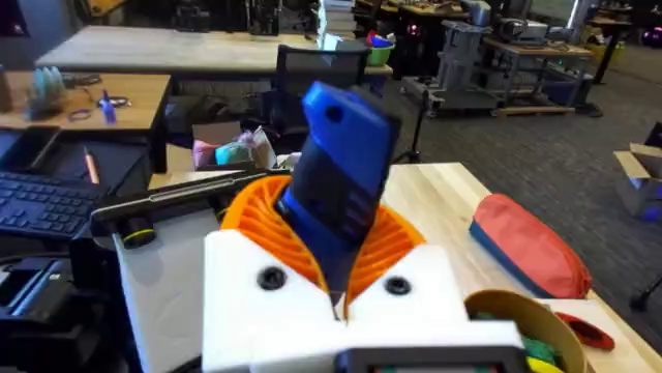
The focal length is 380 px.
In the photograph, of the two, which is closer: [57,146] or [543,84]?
[57,146]

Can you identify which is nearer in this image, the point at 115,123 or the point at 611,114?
the point at 115,123

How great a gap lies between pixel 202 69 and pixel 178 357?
1.963m

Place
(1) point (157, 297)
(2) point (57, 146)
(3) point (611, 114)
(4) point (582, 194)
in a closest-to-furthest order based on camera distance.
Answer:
(1) point (157, 297), (2) point (57, 146), (4) point (582, 194), (3) point (611, 114)

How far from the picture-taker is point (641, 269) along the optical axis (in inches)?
87.71

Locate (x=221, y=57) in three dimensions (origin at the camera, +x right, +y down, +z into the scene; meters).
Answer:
(-0.653, -0.711, 2.176)

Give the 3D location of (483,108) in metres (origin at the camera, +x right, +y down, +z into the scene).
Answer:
(1.670, -0.822, 4.269)

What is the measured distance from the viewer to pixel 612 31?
5.158 metres

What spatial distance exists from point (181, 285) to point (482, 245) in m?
0.612

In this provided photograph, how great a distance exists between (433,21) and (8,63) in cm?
402.1

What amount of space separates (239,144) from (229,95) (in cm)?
205.4

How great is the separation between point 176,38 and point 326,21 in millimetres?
981

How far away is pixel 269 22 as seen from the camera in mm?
2778

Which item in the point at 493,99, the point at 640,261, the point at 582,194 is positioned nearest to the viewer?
the point at 640,261

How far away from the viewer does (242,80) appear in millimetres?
2070

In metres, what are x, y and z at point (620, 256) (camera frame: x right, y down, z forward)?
(1.745, 0.462, 2.316)

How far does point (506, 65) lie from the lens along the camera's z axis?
452.8 cm

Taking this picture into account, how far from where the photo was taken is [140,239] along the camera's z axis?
242 millimetres

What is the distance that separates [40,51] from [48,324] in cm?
247.4

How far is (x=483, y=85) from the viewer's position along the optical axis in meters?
4.645

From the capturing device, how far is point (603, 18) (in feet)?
16.843

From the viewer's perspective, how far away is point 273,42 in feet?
8.532

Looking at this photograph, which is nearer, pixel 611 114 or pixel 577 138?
pixel 577 138
